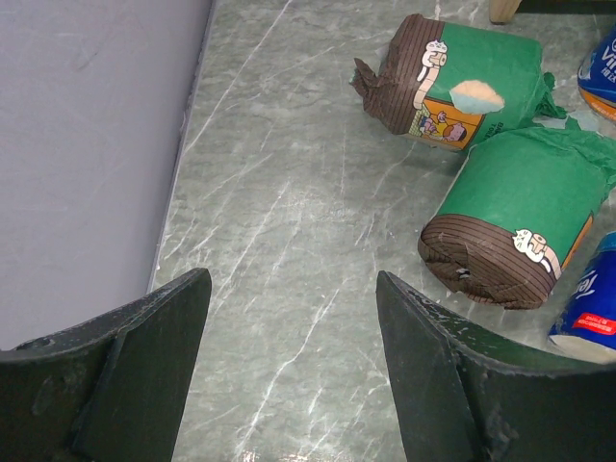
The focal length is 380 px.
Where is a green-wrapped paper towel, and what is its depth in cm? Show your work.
Pixel: (521, 206)
Edge pixels: (467, 294), (567, 128)
Apparent size = sqrt((567 - 467)**2 + (294 - 128)**2) = 194 px
Physical size ~ 15.9 cm
Depth = focal length * physical size / apparent size = 380 * 15.9 / 194 = 31.1 cm
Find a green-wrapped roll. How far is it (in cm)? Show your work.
Pixel: (454, 86)
Edge pixels: (356, 64), (563, 110)
Apparent size = sqrt((563 - 356)**2 + (110 - 64)**2) = 212 px
Physical size ~ 19.7 cm
Depth = focal length * physical size / apparent size = 380 * 19.7 / 212 = 35.3 cm
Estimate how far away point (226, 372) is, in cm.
37.7
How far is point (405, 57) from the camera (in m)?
0.33
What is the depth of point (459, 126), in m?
0.34
